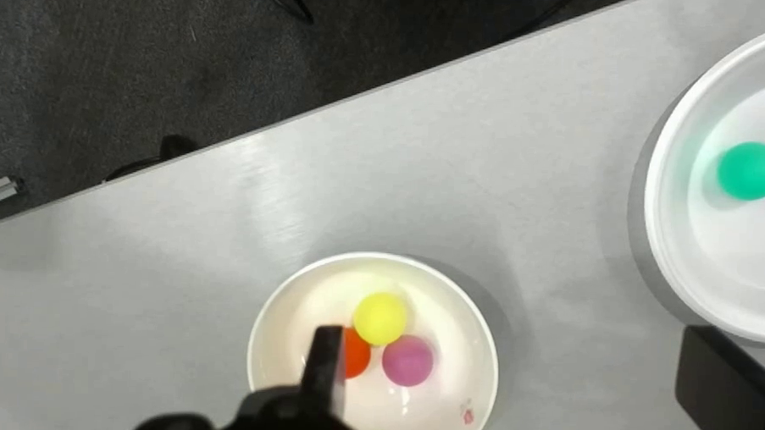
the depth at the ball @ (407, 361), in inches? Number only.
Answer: 18.0
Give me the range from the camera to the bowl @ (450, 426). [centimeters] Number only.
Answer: 45.9
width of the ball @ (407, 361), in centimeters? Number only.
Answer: 4.0
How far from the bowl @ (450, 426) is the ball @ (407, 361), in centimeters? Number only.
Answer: 5.7
